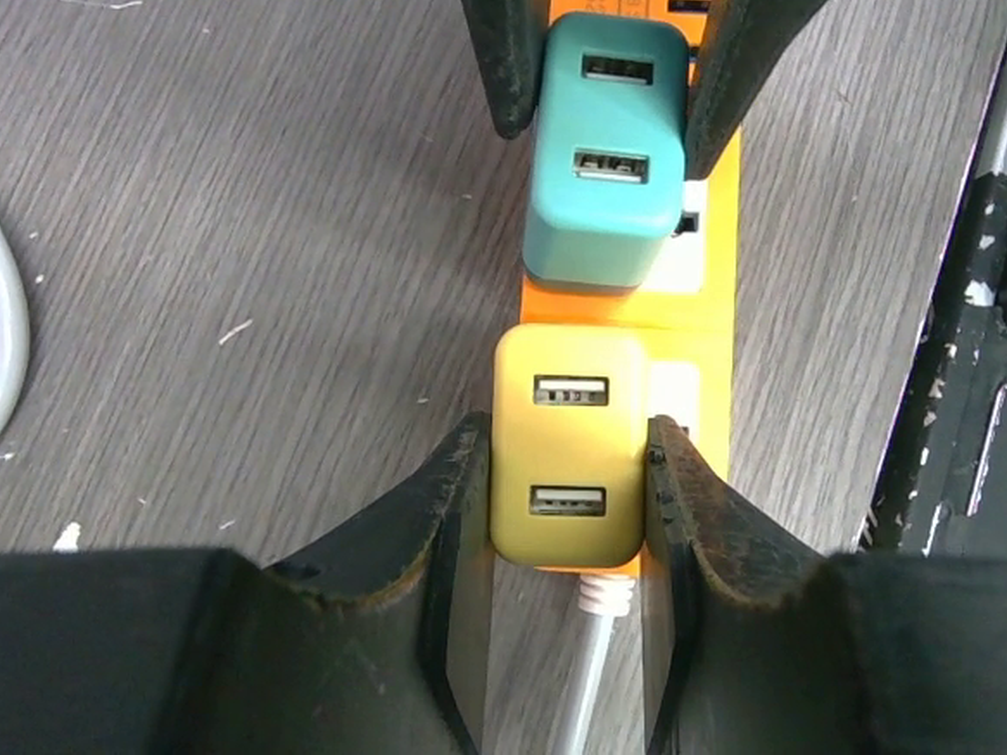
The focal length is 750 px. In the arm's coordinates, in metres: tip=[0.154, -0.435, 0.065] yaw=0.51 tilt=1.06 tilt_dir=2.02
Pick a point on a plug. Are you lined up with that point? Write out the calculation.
Plug: at (567, 494)
Going straight down, the gripper lands at: (562, 434)
Error right in the image ≈ -0.002 m
Error up in the image ≈ -0.012 m
Image right, in the arm's axes = (cos(yaw), sin(yaw)) = (cos(0.51), sin(0.51)) = (0.873, 0.488)
Image up, in the arm's axes = (-sin(yaw), cos(yaw)) = (-0.488, 0.873)
Move = error right * image right + error up * image up = -0.002 * (0.873, 0.488) + (-0.012) * (-0.488, 0.873) = (0.004, -0.011) m
Target = tip + move = (0.154, -0.435) + (0.004, -0.011) = (0.158, -0.446) m
Distance to move = sqrt(0.004^2 + (-0.011)^2) = 0.012 m
Lined up (within 0.02 m)? 0.012 < 0.02, so yes
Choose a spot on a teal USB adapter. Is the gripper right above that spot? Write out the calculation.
Teal USB adapter: at (603, 220)
Going straight down, the gripper lands at: (562, 434)
Error right in the image ≈ 0.003 m
Error up in the image ≈ 0.033 m
Image right, in the arm's axes = (cos(yaw), sin(yaw)) = (cos(0.51), sin(0.51)) = (0.873, 0.488)
Image up, in the arm's axes = (-sin(yaw), cos(yaw)) = (-0.488, 0.873)
Move = error right * image right + error up * image up = 0.003 * (0.873, 0.488) + 0.033 * (-0.488, 0.873) = (-0.013, 0.030) m
Target = tip + move = (0.154, -0.435) + (-0.013, 0.030) = (0.141, -0.405) m
Distance to move = sqrt((-0.013)^2 + 0.030^2) = 0.033 m
Lined up (within 0.02 m)? 0.033 >= 0.02, so no
